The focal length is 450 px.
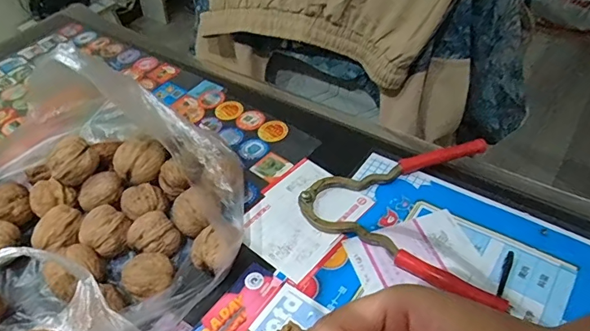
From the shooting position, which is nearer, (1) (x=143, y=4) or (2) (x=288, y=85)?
(2) (x=288, y=85)

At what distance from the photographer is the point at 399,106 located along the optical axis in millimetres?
681

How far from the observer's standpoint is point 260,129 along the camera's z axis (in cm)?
46.6

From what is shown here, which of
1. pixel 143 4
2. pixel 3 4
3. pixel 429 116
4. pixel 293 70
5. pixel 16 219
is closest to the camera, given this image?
pixel 16 219

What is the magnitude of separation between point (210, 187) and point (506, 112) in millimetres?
591

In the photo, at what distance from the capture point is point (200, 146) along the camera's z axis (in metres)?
0.38

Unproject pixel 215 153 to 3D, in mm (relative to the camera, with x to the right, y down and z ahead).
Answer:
(-67, -10, 381)

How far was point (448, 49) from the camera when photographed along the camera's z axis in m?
0.63

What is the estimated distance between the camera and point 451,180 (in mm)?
397

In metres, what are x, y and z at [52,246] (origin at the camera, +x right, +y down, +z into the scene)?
(-0.185, 0.062, 0.344)

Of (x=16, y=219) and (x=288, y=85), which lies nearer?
(x=16, y=219)

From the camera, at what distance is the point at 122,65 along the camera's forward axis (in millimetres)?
574

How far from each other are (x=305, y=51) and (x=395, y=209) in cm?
41.0

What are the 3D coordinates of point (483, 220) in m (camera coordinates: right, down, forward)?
(0.153, 0.045, 0.365)

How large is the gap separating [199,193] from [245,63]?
489 millimetres

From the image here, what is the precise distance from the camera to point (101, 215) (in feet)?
1.15

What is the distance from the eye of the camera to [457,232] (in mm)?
360

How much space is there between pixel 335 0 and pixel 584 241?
0.46 meters

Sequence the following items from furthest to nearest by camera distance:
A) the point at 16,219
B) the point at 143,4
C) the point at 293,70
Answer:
the point at 143,4 → the point at 293,70 → the point at 16,219

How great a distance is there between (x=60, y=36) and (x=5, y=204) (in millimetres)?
342

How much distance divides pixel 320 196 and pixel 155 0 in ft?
7.18

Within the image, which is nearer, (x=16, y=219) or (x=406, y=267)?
(x=406, y=267)

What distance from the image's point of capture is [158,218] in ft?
1.14
